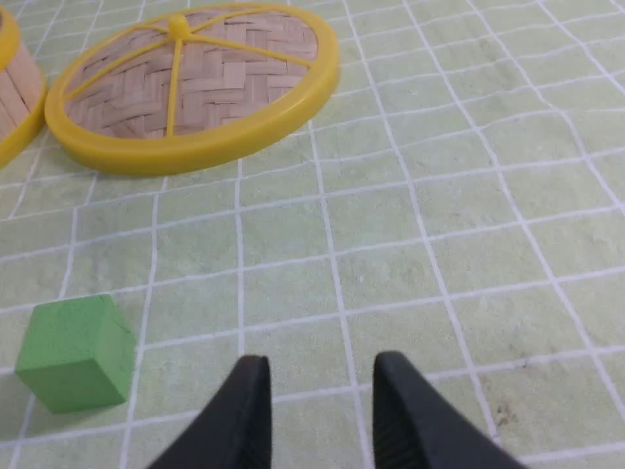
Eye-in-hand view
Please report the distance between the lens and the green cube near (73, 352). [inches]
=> 8.4
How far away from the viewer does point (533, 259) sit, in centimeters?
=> 25.9
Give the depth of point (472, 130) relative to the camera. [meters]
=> 0.329
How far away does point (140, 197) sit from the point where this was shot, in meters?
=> 0.329
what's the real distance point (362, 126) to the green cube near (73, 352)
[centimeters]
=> 20.7
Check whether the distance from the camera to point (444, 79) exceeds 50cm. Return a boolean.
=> False
